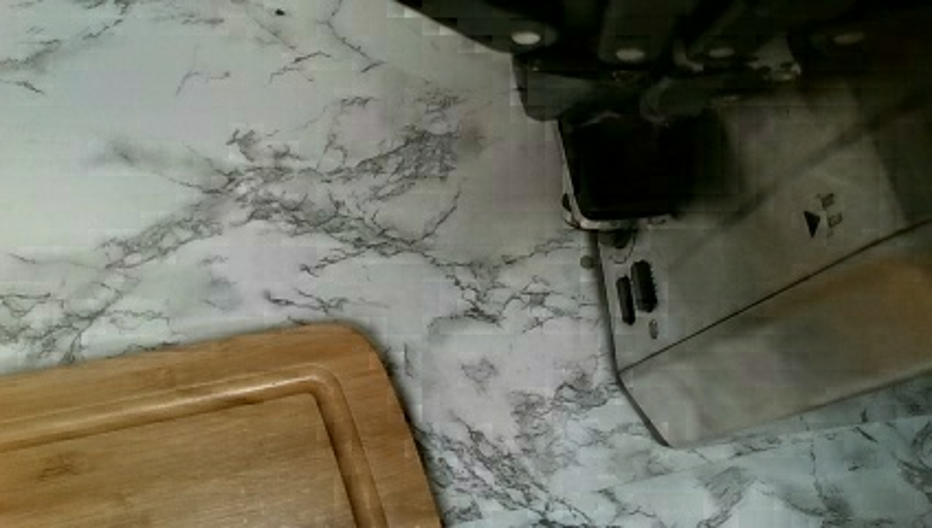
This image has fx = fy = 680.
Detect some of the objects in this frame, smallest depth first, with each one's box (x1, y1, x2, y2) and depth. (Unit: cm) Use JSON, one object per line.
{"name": "silver metal device", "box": [598, 81, 932, 447], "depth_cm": 14.4}
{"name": "wooden cutting board", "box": [0, 326, 440, 528], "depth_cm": 22.8}

